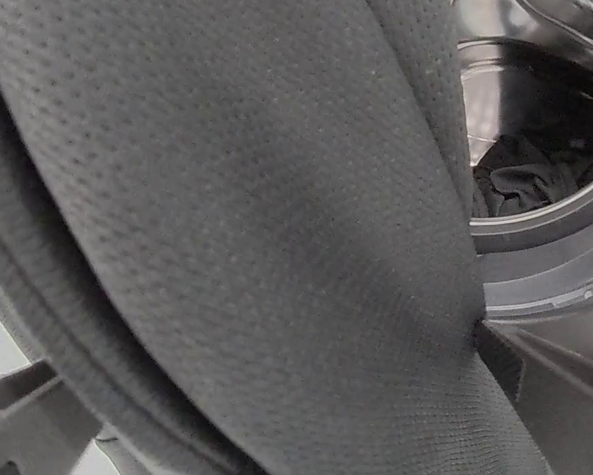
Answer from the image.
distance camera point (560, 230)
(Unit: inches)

Approximately 7.3 inches.

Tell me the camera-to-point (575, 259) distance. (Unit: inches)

Approximately 5.8 inches.

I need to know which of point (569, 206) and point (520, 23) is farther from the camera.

Point (520, 23).

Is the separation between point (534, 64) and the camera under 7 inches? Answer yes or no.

No.

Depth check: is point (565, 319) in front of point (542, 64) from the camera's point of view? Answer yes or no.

Yes.

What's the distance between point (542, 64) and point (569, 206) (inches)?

Approximately 9.3 inches.

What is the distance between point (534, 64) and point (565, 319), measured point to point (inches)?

Approximately 12.2 inches.

